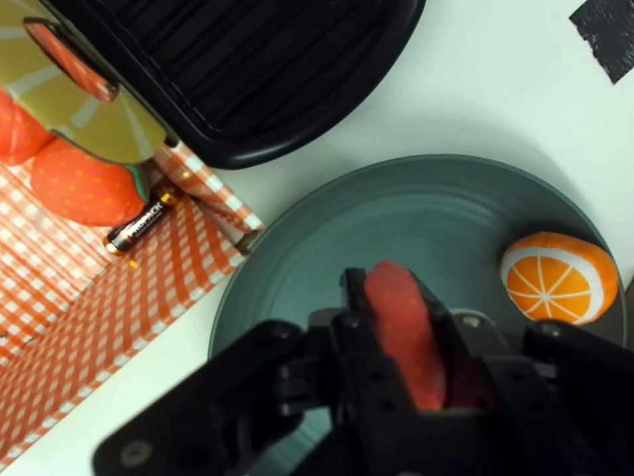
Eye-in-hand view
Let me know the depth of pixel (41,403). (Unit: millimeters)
around 212 mm

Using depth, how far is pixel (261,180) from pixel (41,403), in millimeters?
around 159 mm

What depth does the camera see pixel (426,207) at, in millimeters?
around 290 mm

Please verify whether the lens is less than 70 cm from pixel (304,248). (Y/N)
Y

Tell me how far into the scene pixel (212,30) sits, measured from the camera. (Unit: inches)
around 10.2 in

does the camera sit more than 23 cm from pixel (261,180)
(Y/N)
Y

